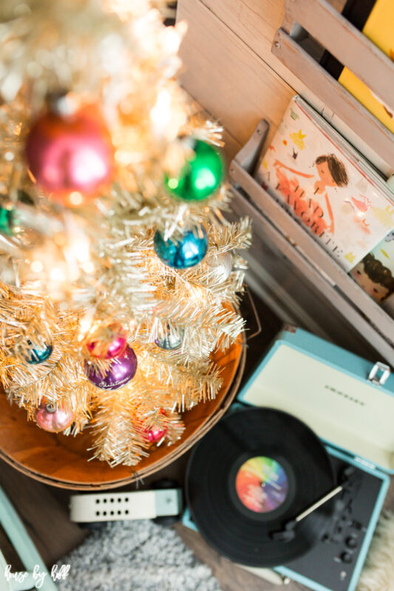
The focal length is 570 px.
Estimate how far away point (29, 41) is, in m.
0.427
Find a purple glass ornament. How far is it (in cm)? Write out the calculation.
Position in the image: (115, 371)
Edge pixels: (92, 383), (136, 360)
Apparent span = √((136 - 92)² + (383 - 360)²) = 50 px
True span ≈ 6.4 cm
Depth = focal length × true span / apparent span = 570 × 6.4 / 50 = 73.0 cm
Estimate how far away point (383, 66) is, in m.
0.608
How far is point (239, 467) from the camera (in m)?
1.078
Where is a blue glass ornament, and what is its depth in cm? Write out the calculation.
Position in the image: (182, 248)
Edge pixels: (155, 252), (207, 244)
Apparent span = √((207 - 155)² + (252 - 244)²) = 53 px
True span ≈ 5.6 cm
Depth = focal length × true span / apparent span = 570 × 5.6 / 53 = 60.2 cm
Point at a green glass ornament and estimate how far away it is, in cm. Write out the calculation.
Position in the image: (198, 173)
Edge pixels: (179, 197), (217, 151)
Apparent span = √((217 - 179)² + (197 - 151)²) = 60 px
True span ≈ 5.4 cm
Depth = focal length × true span / apparent span = 570 × 5.4 / 60 = 51.3 cm
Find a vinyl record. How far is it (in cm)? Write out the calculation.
Position in the image: (259, 486)
Edge pixels: (254, 566), (263, 408)
Apparent span = √((263 - 254)² + (566 - 408)²) = 158 px
True span ≈ 29.6 cm
Depth = focal length × true span / apparent span = 570 × 29.6 / 158 = 106.8 cm
